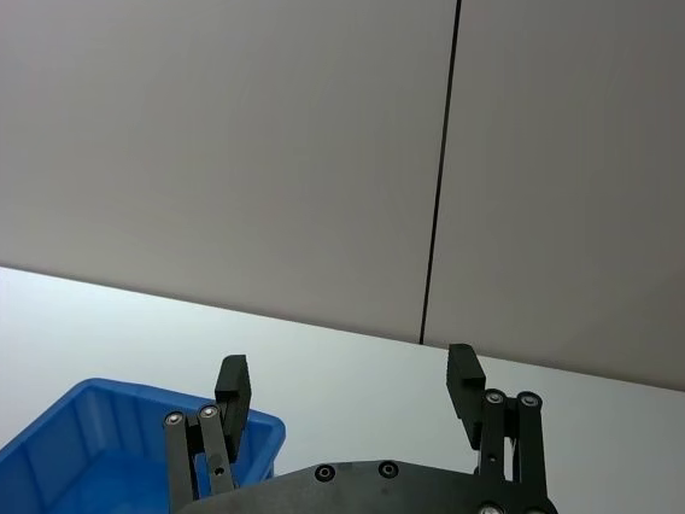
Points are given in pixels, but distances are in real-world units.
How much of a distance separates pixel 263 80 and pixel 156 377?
33.7cm

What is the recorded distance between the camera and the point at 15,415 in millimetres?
449

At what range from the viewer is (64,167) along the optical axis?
0.620 metres

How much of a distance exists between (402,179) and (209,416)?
39.1 centimetres

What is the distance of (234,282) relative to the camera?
0.618 metres

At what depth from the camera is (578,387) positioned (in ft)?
1.626

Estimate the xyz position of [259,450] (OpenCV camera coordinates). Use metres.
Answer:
(-0.056, 0.132, 0.325)

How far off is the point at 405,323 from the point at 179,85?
382 millimetres

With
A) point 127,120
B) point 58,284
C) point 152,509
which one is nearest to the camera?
point 152,509

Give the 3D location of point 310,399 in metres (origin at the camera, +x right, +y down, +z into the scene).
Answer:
(-0.032, 0.142, 0.475)

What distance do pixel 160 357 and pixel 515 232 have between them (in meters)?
0.406

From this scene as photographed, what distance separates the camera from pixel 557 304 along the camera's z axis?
50.4 centimetres

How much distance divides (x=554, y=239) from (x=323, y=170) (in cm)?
25.0

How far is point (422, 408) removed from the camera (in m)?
0.467

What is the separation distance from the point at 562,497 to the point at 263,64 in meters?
0.484

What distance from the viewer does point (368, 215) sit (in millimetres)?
528

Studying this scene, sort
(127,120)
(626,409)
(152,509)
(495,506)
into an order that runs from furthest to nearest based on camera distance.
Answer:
(127,120), (626,409), (152,509), (495,506)

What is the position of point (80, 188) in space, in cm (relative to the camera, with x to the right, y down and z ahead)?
(-35.3, -9.2, 62.7)

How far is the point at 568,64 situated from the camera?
0.415 metres

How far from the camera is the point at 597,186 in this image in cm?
44.7

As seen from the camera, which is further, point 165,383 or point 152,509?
point 165,383

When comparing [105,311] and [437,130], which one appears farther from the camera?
[105,311]
